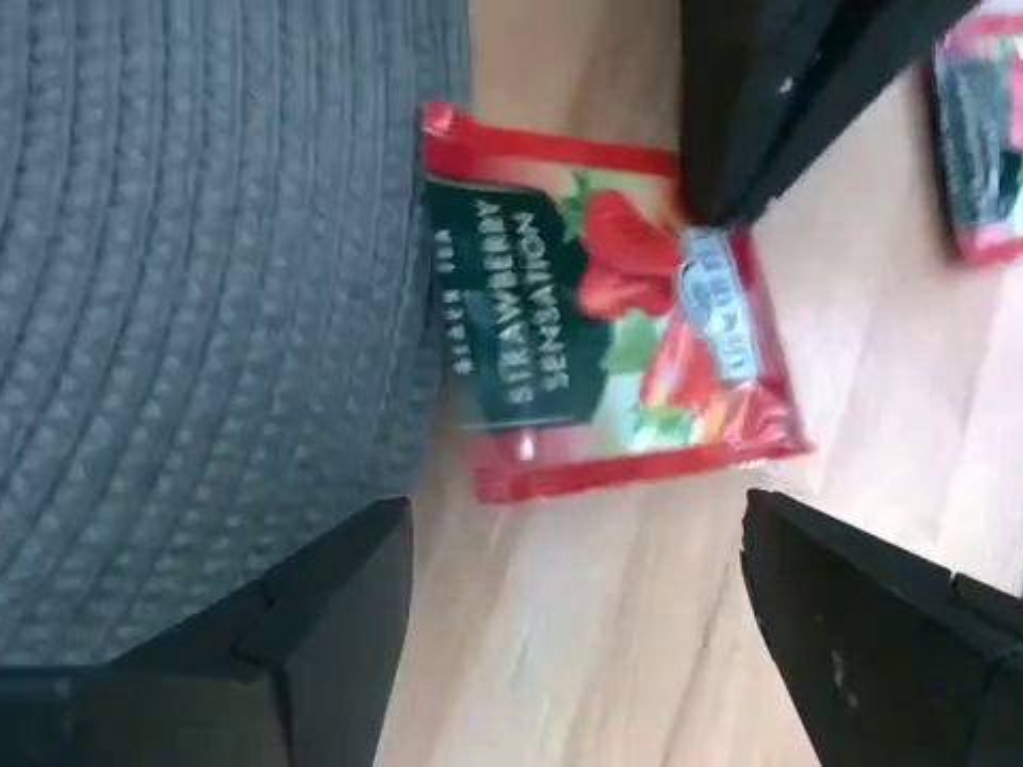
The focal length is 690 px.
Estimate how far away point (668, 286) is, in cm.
12.5
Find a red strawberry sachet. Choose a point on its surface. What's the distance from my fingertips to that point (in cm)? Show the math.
Where the fingertips would meet: pixel (573, 511), depth ≈ 11.0 cm
Red strawberry sachet: pixel (619, 365), depth ≈ 11.8 cm
Ahead = object depth − fingertip depth = 11.8 − 11.0 = 0.8 cm
Right of the fingertips ≈ 0.9 cm
Down from the fingertips ≈ -2.3 cm
Distance = √(ahead² + right² + down²) = √(0.8² + 0.9² + (-2.3)²) = 2.6 cm
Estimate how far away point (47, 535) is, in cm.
9.8
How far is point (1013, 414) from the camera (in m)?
0.201
